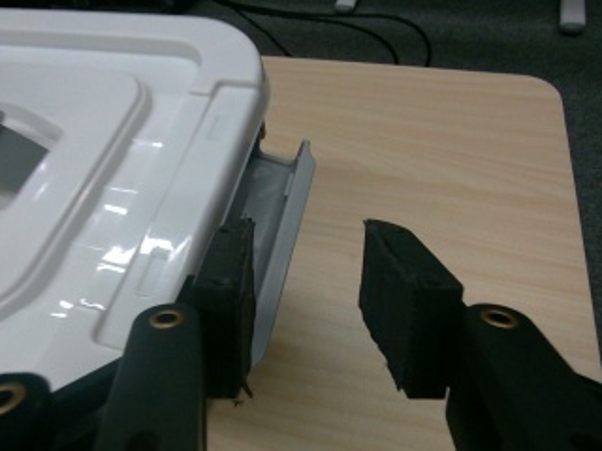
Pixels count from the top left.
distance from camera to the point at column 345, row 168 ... 0.289 m.
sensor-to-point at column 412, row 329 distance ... 0.075 m.
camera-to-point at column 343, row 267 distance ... 0.244 m.
